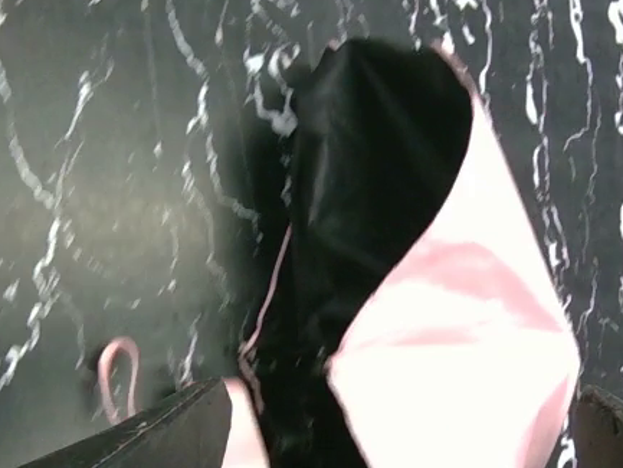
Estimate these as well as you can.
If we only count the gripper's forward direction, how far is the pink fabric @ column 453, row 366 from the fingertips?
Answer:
Roughly 7 cm.
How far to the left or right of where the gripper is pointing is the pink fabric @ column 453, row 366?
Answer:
Looks like 2 cm right.
